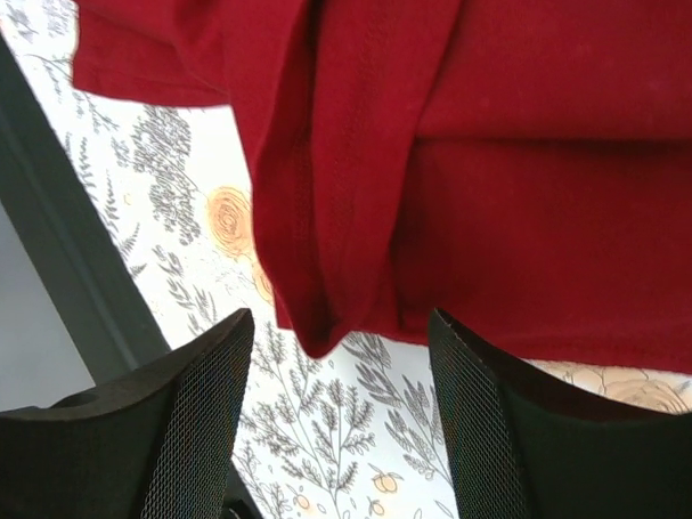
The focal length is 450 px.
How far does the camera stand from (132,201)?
0.287 m

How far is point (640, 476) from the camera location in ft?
0.158

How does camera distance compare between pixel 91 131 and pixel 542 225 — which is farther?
pixel 91 131

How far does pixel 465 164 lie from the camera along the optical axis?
0.499 feet

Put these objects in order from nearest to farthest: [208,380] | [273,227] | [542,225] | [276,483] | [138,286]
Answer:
[208,380]
[542,225]
[273,227]
[276,483]
[138,286]

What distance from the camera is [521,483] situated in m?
0.072

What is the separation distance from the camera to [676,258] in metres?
0.130

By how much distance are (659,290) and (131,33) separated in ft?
0.905

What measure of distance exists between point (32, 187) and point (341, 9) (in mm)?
328

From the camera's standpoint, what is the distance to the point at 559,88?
0.392 feet

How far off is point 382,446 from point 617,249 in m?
0.147

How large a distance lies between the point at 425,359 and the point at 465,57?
0.412 ft

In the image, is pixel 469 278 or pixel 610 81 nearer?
pixel 610 81

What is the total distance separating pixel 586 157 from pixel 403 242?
6.9 centimetres

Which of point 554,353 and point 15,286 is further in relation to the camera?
point 15,286

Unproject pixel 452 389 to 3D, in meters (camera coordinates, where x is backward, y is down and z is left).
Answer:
(-0.118, 0.034, -0.028)

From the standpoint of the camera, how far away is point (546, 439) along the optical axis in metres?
0.063

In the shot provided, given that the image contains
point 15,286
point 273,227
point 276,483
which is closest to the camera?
point 273,227

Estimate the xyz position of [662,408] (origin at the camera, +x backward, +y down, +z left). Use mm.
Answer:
(-155, 52, -111)

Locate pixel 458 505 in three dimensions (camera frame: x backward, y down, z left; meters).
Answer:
(-0.111, 0.062, -0.028)

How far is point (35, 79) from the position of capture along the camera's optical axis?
1.029ft

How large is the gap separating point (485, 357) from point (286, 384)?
0.172m

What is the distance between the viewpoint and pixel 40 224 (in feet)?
1.180
